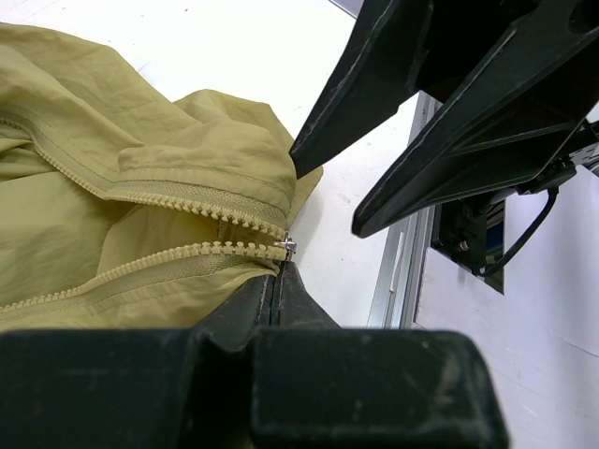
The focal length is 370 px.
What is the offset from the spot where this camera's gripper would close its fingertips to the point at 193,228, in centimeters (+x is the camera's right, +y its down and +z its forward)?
(-3.4, -1.6, -0.2)

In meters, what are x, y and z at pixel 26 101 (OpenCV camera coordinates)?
(-0.148, -0.071, 0.202)

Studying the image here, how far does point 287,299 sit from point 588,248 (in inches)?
24.74

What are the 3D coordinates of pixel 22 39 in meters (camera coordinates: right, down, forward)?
(-0.168, -0.117, 0.227)

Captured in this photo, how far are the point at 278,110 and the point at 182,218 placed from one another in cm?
27.0

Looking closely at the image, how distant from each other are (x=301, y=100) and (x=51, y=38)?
247 mm

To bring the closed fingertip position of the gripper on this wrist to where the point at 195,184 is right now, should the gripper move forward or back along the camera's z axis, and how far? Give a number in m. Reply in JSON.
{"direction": "back", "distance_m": 0.024}

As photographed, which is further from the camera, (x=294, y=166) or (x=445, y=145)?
(x=294, y=166)

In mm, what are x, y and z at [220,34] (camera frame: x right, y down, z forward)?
(-80, -215, 404)

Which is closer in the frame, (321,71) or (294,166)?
(294,166)

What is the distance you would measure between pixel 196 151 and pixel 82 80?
157 millimetres

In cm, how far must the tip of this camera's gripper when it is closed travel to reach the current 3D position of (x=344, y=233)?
21.9

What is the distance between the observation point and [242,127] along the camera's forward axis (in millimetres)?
134

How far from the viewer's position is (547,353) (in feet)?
1.369

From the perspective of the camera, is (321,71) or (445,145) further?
(321,71)

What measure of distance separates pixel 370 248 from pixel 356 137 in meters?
0.230

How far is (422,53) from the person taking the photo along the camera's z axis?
14.2 cm

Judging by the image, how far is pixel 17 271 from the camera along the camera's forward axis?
0.176m

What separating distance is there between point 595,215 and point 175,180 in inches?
27.91

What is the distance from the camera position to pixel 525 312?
0.430 m

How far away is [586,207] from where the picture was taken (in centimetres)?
59.2

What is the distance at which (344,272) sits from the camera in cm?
34.1

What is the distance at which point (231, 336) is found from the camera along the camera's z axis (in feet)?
0.247

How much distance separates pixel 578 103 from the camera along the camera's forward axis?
114 mm

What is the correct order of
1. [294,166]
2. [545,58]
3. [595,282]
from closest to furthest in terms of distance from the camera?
[545,58] → [294,166] → [595,282]

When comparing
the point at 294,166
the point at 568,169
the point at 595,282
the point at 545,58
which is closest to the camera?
the point at 545,58

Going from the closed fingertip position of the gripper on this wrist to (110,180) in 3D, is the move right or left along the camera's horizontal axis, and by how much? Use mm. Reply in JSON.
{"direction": "left", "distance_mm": 93}
